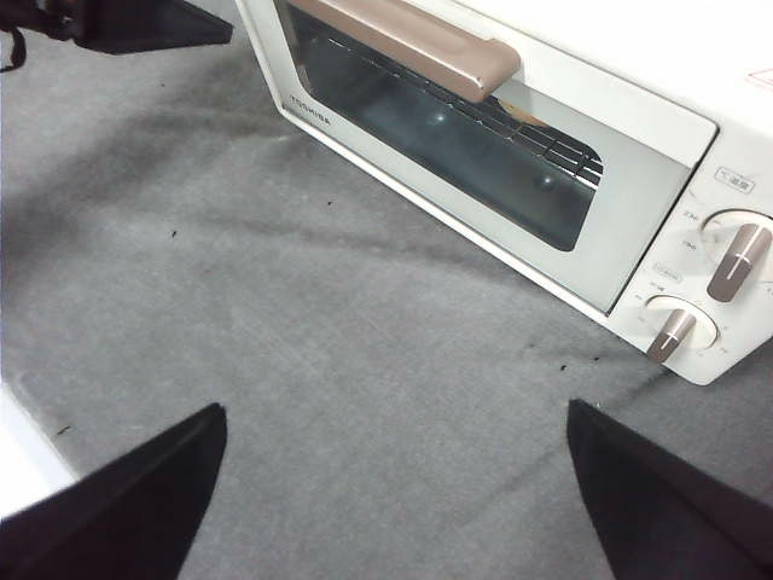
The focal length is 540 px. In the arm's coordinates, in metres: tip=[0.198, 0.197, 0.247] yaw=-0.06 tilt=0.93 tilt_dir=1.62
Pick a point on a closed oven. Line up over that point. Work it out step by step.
Closed oven: at (628, 181)
Spot straight below the gripper: (449, 544)
Offset right in the image: about 0.091 m
Offset up in the image: about 0.127 m
Image right, in the arm's axes = (cos(yaw), sin(yaw)) = (cos(-0.06), sin(-0.06)) = (0.998, -0.060)
Image up, in the arm's axes = (-sin(yaw), cos(yaw)) = (0.060, 0.998)
Move = offset right * image right + offset up * image up = 0.091 * (0.998, -0.060) + 0.127 * (0.060, 0.998) = (0.098, 0.121) m
Target = tip + move = (0.198, 0.197) + (0.098, 0.121) = (0.296, 0.318) m
Distance to move = sqrt(0.098^2 + 0.121^2) = 0.156 m
Lined up before the move (within 0.02 m)? 0.156 >= 0.02, so no
